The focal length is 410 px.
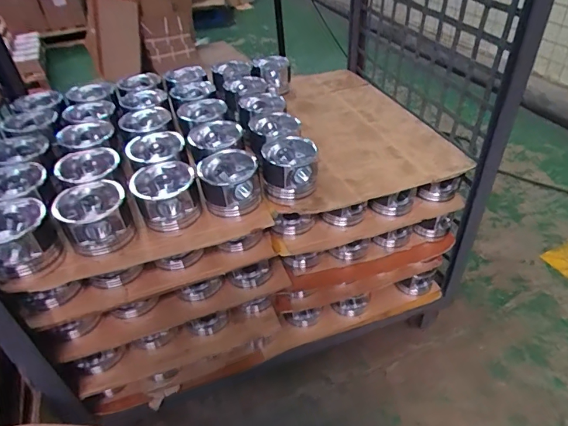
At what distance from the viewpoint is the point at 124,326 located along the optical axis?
0.893 metres

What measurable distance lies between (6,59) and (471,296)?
1.524 m

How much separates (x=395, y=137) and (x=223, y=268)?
1.791 ft

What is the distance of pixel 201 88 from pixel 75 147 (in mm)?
370

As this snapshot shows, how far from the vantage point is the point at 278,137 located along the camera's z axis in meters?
0.861

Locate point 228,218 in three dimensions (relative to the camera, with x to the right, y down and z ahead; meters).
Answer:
(-0.107, 0.011, 0.815)

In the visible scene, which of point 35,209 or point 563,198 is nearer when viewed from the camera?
point 35,209

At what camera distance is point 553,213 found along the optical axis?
1659mm

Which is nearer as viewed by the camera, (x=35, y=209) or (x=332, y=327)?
(x=35, y=209)

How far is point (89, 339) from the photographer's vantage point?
868 millimetres

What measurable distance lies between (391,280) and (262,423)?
0.526 metres

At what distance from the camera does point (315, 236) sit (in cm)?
93.7

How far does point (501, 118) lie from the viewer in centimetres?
81.9

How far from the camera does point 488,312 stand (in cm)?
133.8

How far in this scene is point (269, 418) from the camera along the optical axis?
1139mm

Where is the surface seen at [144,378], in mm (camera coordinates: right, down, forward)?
(-323, 388, 990)

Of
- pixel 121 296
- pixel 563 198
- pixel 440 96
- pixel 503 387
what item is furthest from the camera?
pixel 563 198

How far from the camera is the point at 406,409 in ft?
3.650

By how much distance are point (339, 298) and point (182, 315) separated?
400 mm

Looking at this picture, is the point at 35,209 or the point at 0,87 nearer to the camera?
the point at 35,209

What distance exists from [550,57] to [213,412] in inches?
102.51

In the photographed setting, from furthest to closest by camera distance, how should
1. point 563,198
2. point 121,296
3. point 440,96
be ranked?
point 563,198 > point 440,96 > point 121,296

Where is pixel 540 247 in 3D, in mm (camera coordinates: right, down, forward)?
(992, 134, 1524)
